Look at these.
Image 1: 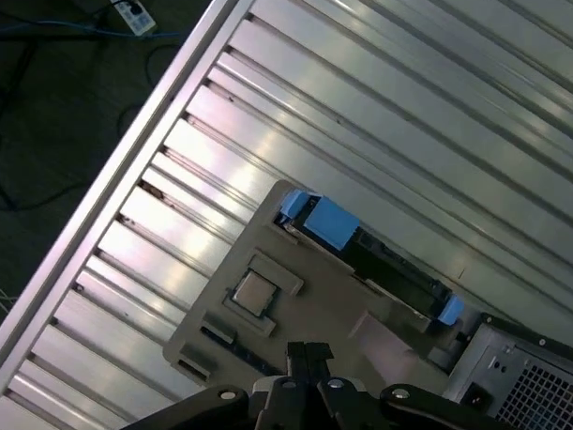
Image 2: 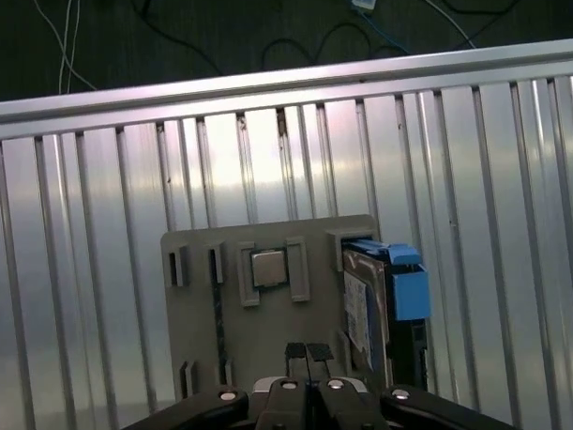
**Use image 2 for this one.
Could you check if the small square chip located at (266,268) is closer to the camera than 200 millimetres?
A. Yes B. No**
B

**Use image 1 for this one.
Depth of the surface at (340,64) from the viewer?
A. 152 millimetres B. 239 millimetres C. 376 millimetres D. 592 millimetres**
C

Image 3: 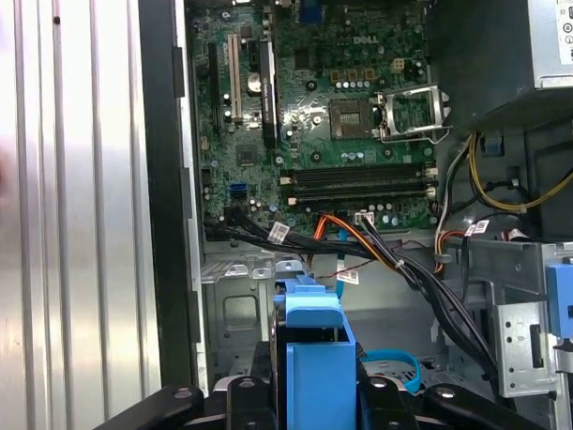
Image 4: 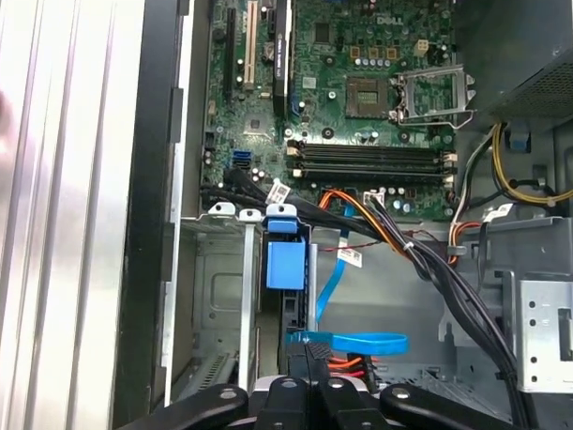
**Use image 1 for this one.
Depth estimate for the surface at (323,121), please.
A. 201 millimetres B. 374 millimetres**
B

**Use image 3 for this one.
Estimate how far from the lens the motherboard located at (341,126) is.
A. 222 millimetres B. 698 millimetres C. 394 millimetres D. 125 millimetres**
C

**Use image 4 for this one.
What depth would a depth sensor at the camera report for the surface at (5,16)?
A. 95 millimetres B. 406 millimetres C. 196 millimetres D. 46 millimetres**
B

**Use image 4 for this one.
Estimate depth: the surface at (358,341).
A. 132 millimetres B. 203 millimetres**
B

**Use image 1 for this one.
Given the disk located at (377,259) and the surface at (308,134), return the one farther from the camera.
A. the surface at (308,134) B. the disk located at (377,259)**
A

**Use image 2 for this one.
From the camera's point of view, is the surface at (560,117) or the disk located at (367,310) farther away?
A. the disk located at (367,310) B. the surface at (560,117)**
B

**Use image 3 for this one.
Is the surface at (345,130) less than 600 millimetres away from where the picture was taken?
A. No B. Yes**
B

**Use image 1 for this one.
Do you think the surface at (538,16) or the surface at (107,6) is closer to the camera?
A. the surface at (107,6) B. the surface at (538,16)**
B

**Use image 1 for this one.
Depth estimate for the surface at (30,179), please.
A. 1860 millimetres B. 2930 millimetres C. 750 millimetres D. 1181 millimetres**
D

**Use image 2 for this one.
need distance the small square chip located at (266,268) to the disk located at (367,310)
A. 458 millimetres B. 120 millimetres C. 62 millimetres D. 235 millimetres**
B

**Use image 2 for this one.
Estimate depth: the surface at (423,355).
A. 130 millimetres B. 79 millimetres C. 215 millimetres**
C

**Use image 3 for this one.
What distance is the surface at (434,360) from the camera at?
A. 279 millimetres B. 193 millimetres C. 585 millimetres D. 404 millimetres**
D

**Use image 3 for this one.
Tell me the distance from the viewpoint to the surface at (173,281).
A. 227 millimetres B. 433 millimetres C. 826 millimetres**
A

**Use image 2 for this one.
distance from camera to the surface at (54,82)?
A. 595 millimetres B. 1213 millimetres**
B

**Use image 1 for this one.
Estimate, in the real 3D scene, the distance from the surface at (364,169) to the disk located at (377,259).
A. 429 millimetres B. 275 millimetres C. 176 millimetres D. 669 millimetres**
C

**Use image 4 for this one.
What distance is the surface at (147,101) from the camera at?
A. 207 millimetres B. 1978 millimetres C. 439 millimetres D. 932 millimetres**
A

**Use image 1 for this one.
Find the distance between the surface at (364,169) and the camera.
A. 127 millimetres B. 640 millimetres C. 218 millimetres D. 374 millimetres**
D

